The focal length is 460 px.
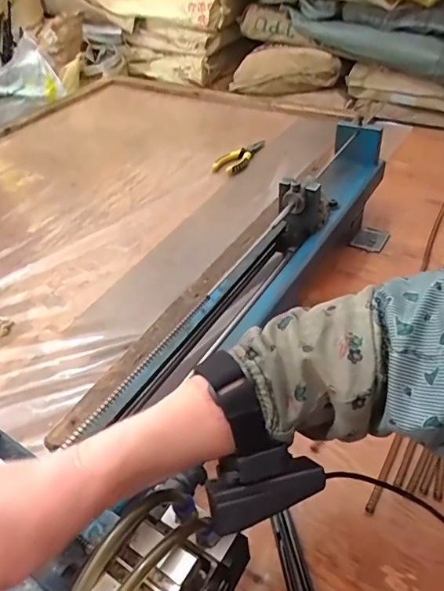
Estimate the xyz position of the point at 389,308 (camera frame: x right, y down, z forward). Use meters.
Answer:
(0.099, 0.008, 0.271)

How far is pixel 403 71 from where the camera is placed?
1.502 metres

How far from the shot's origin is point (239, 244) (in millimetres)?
739

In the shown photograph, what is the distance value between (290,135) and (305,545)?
2.881ft

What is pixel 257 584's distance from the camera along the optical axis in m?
0.387

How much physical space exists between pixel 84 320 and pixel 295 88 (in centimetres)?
142.9

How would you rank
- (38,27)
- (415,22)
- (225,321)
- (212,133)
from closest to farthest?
(225,321) → (212,133) → (415,22) → (38,27)

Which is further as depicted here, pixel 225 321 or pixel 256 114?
pixel 256 114

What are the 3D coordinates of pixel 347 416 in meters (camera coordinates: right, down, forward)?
(0.073, 0.071, 0.267)

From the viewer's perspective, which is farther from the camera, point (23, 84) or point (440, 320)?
point (23, 84)

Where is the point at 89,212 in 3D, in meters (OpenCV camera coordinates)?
(-0.249, -0.157, 0.863)

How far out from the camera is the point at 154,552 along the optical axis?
0.261m

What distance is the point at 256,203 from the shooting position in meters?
0.865

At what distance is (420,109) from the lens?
62.78 inches

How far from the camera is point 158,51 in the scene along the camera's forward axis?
1.856 metres

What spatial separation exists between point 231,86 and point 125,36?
1.574 feet

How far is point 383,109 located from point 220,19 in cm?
67.0

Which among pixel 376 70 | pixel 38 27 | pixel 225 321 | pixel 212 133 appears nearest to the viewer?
pixel 225 321

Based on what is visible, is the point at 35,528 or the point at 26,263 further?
the point at 26,263

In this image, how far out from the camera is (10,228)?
2.727 feet

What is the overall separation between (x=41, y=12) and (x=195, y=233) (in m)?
1.657

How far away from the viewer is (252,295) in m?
0.656

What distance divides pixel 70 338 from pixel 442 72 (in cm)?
144.1
